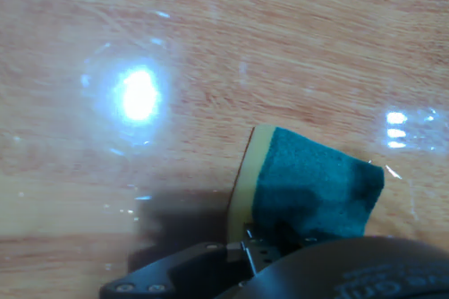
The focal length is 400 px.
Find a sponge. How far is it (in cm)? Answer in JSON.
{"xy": [307, 187], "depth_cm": 22.1}
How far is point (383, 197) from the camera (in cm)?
25.4
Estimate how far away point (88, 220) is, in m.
0.228
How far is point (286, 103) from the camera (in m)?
0.245
